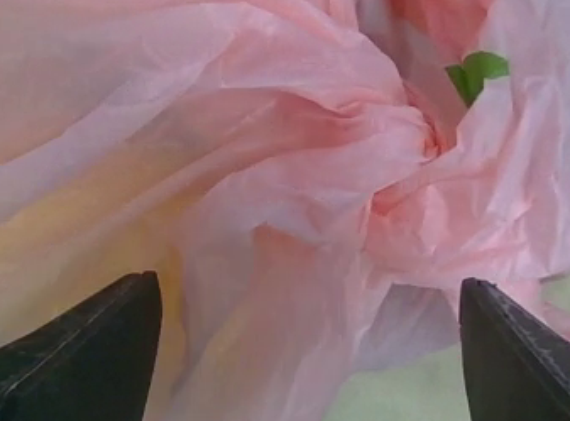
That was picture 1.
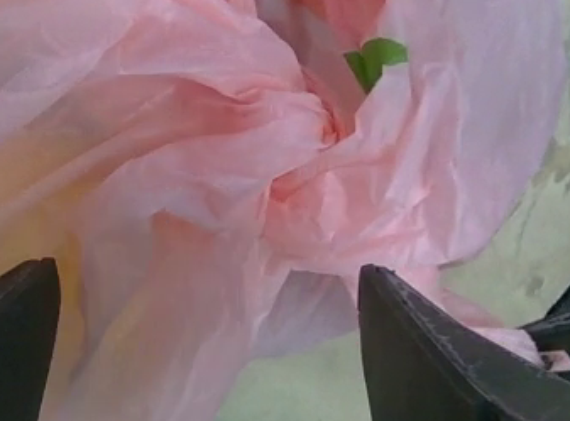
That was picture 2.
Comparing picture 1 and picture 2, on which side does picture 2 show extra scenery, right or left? Right
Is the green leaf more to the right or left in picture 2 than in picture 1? Left
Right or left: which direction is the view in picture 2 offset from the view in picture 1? Right
